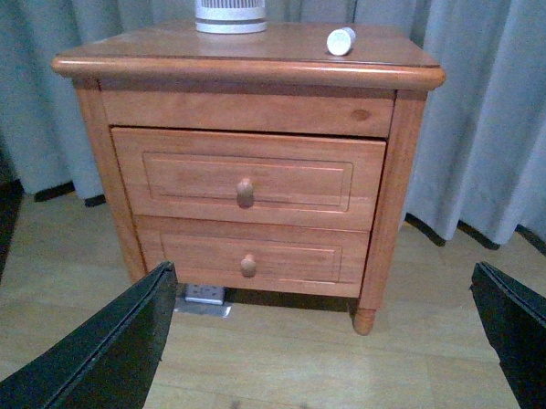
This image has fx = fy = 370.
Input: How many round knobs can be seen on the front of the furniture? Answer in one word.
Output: Two
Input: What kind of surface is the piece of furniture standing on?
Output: It stands on a light, wood-look floor.
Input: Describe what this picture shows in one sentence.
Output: A brown wooden cabinet with two closed drawers stands in front of pale blue curtains, with white objects on its top and black gripper fingers at the edges of the view.
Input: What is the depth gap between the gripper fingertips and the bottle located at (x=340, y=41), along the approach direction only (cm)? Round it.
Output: 40 cm from the fingertips.
